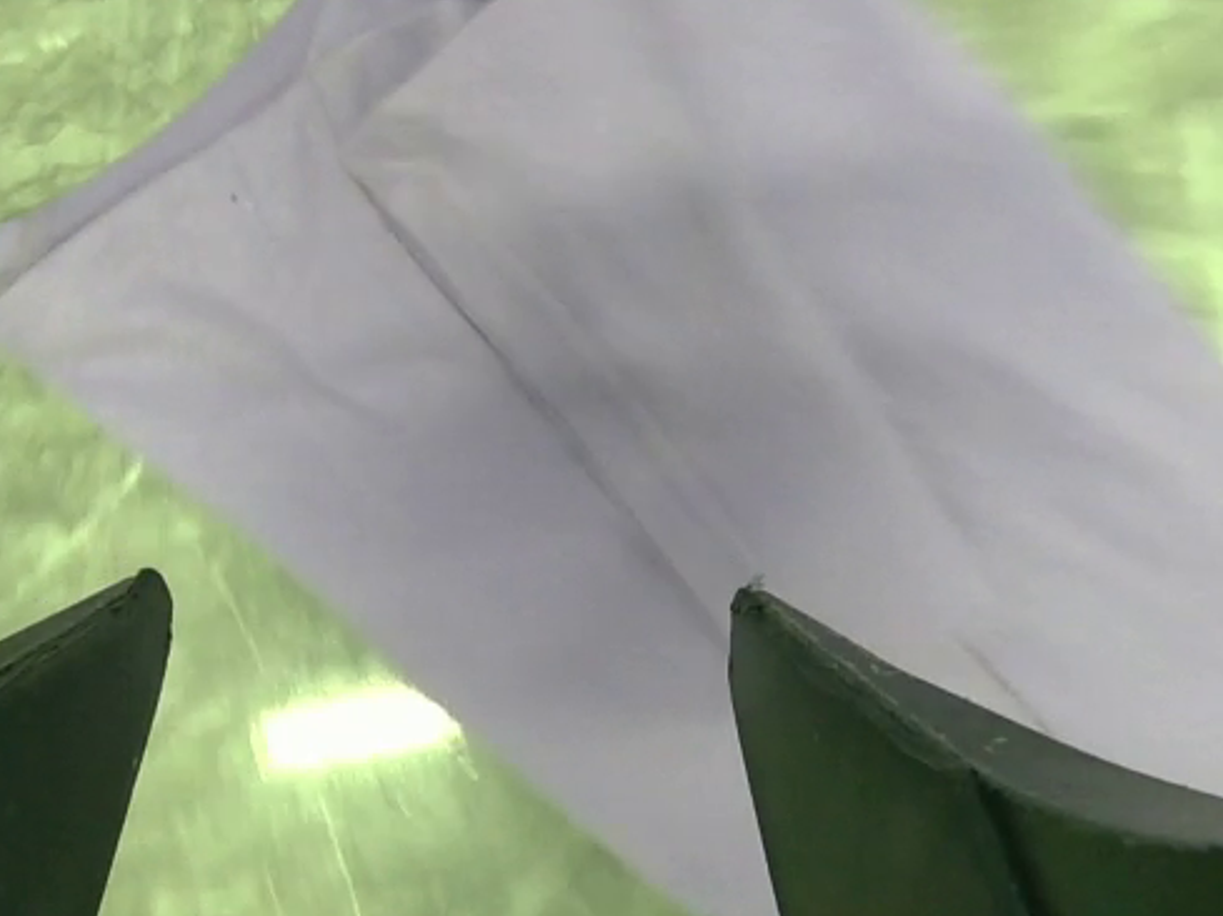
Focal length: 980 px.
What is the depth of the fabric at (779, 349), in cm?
27.1
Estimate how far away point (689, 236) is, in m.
0.266
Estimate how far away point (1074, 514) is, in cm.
27.6
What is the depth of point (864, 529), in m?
0.276
